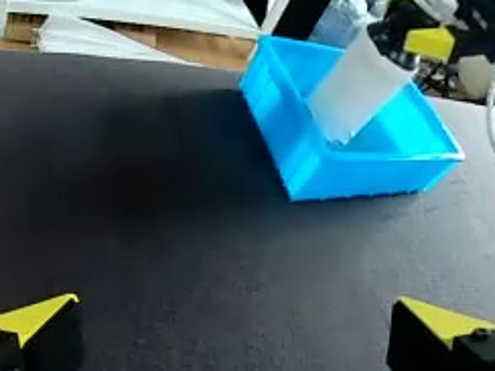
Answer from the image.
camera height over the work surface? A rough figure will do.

About 28 centimetres

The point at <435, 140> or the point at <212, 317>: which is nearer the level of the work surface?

The point at <212, 317>

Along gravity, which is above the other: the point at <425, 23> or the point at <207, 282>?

The point at <425, 23>

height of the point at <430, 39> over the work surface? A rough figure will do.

About 19 centimetres

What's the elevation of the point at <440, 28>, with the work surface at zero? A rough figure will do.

About 20 centimetres

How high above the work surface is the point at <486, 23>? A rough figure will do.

About 22 centimetres

